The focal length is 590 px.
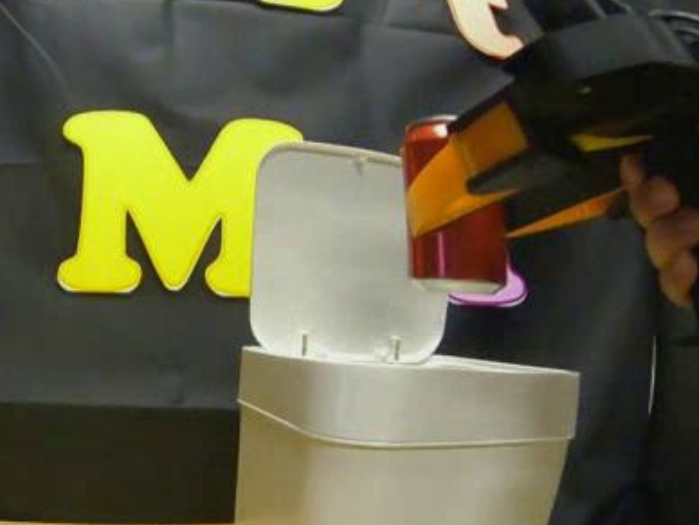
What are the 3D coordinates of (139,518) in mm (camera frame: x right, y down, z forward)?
(-243, 358, 608)

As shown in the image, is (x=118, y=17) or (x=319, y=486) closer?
(x=319, y=486)

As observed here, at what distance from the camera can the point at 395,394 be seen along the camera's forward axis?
26.4 cm

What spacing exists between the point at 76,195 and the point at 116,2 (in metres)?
0.399

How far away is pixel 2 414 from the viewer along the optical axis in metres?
0.565

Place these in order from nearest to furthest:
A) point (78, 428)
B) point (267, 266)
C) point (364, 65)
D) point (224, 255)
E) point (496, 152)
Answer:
1. point (496, 152)
2. point (267, 266)
3. point (78, 428)
4. point (224, 255)
5. point (364, 65)

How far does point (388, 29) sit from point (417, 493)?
942 millimetres

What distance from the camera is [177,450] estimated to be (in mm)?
644

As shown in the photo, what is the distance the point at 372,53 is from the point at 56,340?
0.742m

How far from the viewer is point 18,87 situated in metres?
0.705

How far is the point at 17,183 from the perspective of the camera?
669 mm

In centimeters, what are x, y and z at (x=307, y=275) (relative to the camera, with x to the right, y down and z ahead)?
(-3.4, 1.2, 45.9)

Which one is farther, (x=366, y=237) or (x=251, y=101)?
(x=251, y=101)

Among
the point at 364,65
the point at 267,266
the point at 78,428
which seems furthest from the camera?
the point at 364,65

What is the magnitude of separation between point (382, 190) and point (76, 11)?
0.626m

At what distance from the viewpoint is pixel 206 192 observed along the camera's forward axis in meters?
0.763

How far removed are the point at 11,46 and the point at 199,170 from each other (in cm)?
36.5

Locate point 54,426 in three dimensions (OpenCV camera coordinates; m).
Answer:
(-0.344, 0.219, 0.588)

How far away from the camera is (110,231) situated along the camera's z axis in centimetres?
69.7

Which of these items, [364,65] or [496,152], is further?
[364,65]

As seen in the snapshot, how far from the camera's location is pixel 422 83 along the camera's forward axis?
37.87 inches

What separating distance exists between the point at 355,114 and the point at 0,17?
0.571 m

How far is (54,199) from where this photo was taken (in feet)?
2.239
